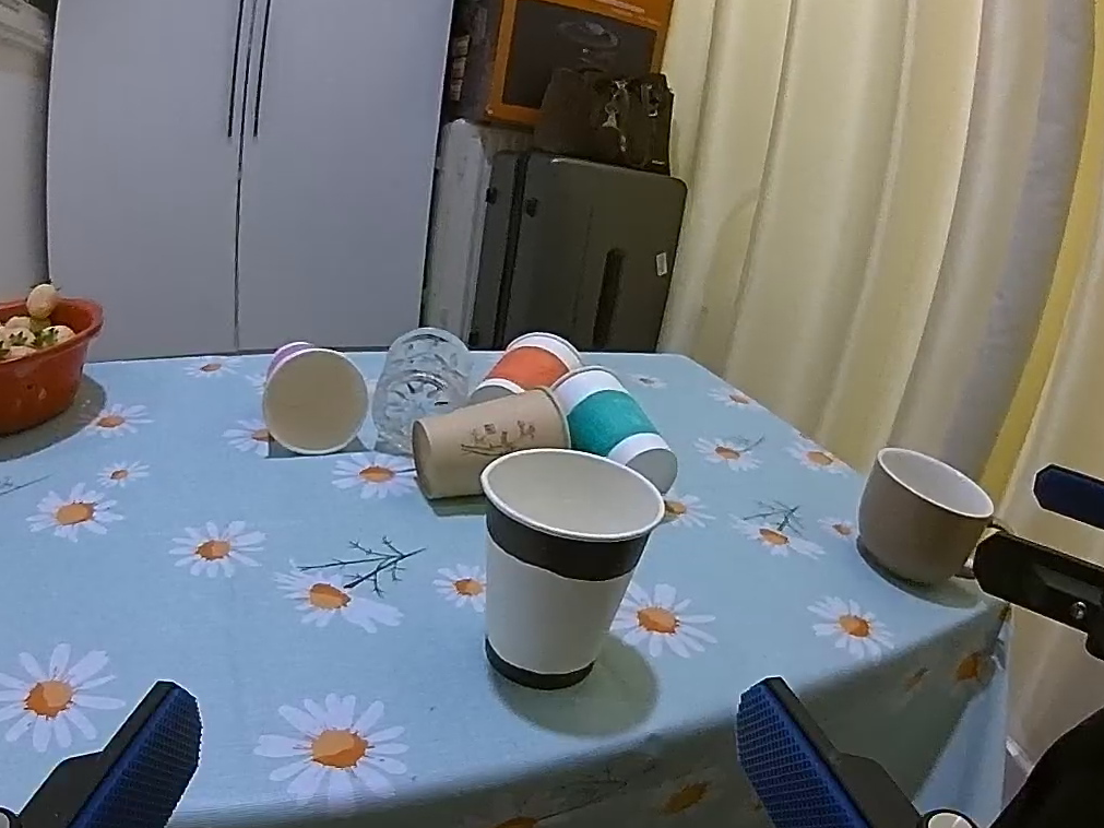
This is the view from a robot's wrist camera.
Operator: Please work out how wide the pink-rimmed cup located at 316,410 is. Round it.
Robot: 8 cm
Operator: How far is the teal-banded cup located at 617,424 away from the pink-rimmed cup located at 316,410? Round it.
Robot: 21 cm
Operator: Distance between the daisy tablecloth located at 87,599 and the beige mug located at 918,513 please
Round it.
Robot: 50 cm
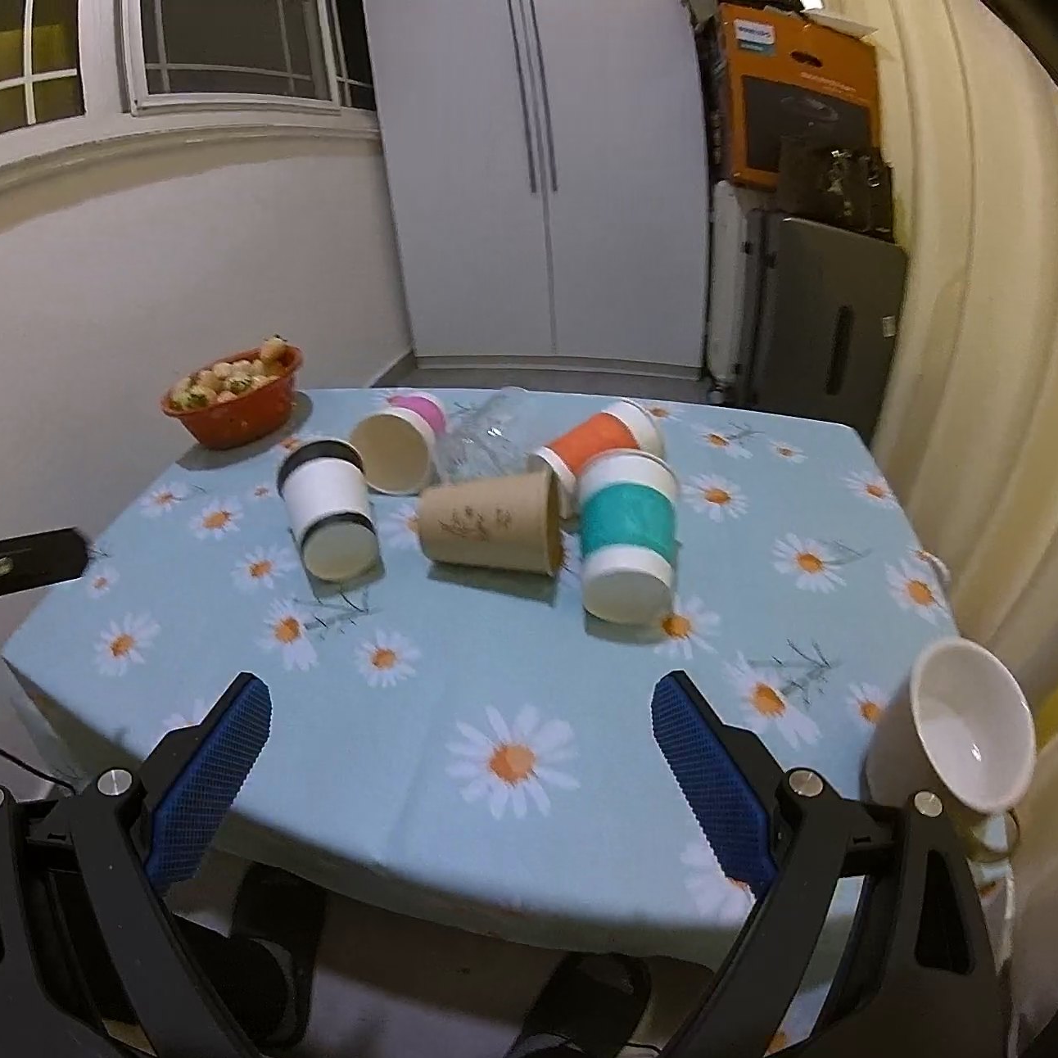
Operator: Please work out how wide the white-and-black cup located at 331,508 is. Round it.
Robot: 6 cm
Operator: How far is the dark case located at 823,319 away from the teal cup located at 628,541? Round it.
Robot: 104 cm
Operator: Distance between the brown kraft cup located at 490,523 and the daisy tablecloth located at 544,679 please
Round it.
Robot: 10 cm
